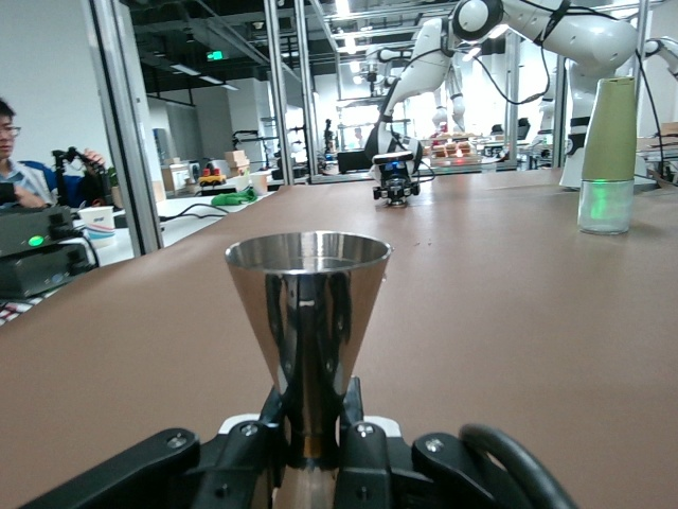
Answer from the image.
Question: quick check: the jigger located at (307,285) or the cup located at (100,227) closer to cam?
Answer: The jigger.

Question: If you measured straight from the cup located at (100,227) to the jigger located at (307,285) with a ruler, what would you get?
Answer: 39.9 inches.

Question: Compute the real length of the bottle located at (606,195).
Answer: 9.0 inches.

